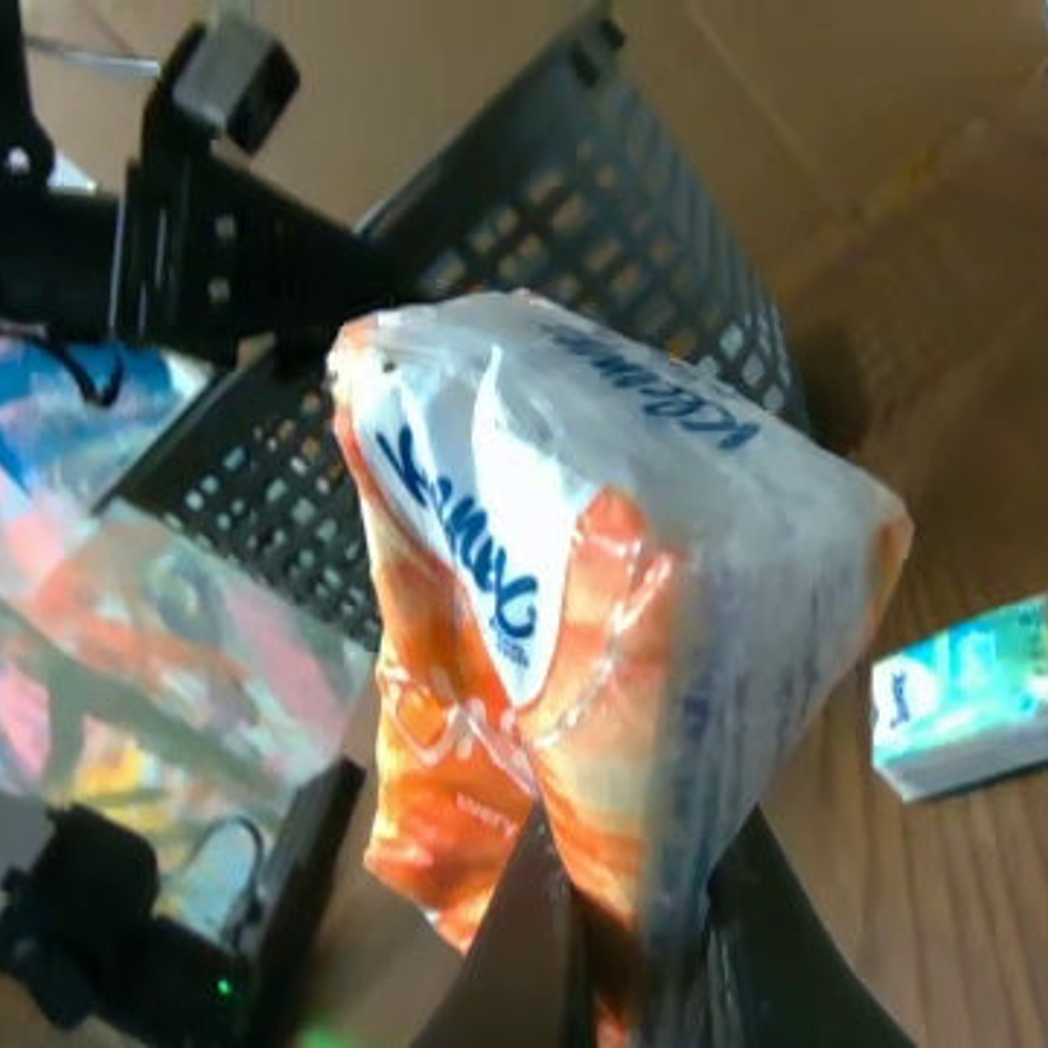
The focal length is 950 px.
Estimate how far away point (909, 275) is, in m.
0.69
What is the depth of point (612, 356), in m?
0.09
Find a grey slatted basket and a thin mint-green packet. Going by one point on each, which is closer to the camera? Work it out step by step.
Grey slatted basket: pixel (560, 208), depth ≈ 48.3 cm
Thin mint-green packet: pixel (982, 714), depth ≈ 31.7 cm
Comparison: 31.7 < 48.3
Answer: thin mint-green packet
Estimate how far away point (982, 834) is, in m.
0.32
